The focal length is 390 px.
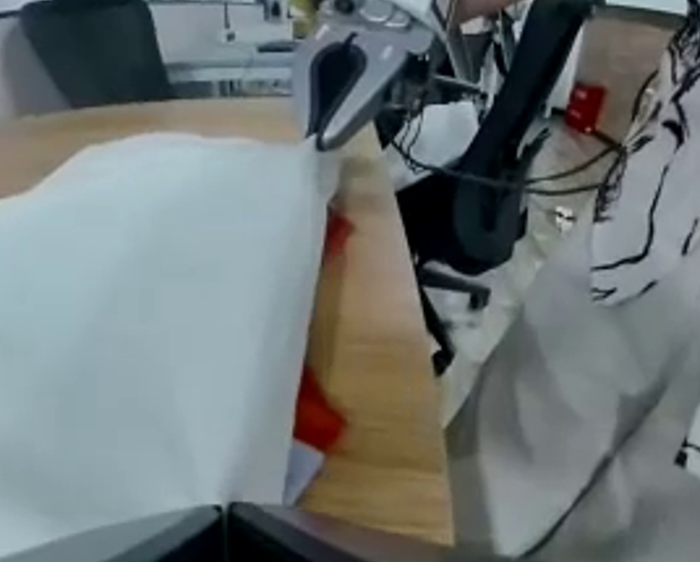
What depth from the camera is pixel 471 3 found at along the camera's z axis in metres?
0.35

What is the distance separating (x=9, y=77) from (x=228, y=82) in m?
0.82

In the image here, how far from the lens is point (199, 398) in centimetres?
14.4

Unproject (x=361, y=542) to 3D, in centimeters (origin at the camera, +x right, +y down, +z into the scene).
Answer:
(0.6, 5.8, 8.1)

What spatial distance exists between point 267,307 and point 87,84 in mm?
950

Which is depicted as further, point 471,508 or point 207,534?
point 471,508

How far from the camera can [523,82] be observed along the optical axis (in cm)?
79.5

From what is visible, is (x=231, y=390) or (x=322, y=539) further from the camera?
(x=231, y=390)

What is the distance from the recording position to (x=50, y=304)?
0.17m

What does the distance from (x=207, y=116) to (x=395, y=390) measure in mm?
572

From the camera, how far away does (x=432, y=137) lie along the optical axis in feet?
3.47

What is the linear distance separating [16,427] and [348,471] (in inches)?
5.43

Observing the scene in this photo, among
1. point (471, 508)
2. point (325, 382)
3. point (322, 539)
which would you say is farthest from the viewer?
point (471, 508)

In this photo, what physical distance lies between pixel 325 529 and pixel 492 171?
95.5 cm

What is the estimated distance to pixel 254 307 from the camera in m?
0.20

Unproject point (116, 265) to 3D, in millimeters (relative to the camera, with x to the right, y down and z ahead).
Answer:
(-135, -12, 205)

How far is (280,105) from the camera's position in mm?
663

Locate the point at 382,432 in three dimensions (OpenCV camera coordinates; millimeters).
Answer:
(16, 63, 165)

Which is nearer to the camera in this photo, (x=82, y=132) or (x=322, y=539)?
(x=322, y=539)

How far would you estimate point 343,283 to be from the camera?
24.8 cm

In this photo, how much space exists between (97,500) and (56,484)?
19 millimetres

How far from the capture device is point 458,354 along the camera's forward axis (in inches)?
52.00

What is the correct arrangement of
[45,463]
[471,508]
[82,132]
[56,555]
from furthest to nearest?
1. [82,132]
2. [471,508]
3. [45,463]
4. [56,555]
